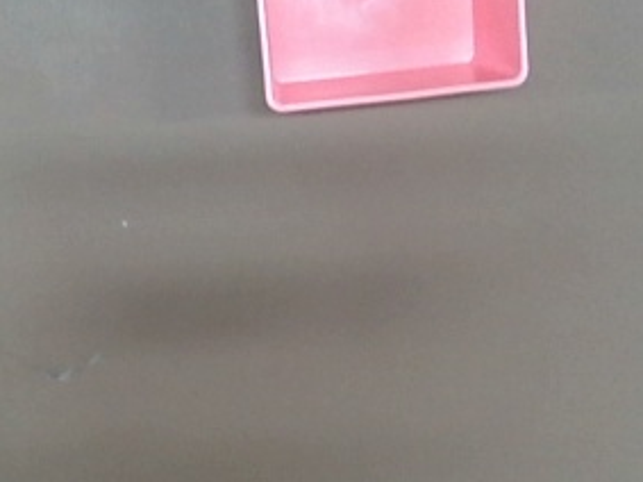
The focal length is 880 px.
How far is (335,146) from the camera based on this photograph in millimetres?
561

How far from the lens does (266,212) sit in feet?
1.85

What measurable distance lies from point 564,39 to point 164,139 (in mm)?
257

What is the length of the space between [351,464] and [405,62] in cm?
27.2

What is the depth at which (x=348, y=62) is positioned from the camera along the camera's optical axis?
1.795 feet

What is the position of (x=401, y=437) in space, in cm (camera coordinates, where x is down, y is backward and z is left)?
(13.3, -61.1, -5.2)

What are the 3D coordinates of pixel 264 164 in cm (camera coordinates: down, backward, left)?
(-4.8, -55.7, 3.7)

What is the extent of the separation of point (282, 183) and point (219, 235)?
2.08 inches

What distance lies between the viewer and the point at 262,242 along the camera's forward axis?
1.866 ft

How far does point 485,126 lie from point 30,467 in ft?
1.23

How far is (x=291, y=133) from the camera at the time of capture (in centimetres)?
55.5

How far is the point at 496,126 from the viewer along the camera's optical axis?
57.1 centimetres

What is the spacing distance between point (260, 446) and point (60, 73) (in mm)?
280

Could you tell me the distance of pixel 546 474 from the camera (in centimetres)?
63.2

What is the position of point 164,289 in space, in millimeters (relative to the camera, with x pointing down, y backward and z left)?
(32, -567, 103)

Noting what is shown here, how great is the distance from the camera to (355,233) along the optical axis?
57.5 centimetres

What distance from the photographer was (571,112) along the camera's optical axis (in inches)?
22.65

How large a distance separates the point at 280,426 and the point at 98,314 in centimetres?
14.4
